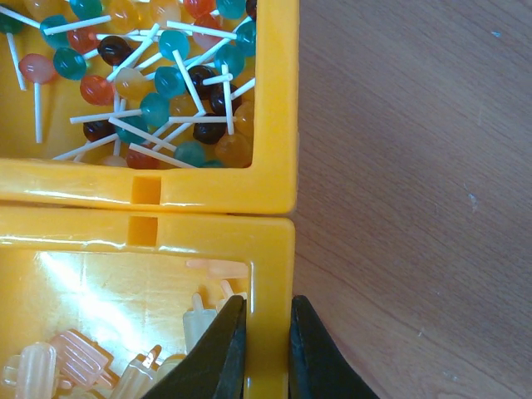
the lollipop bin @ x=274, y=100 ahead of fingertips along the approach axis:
0.6 inches
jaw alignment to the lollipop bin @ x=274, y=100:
0.0 inches to the right; 2.3 inches up
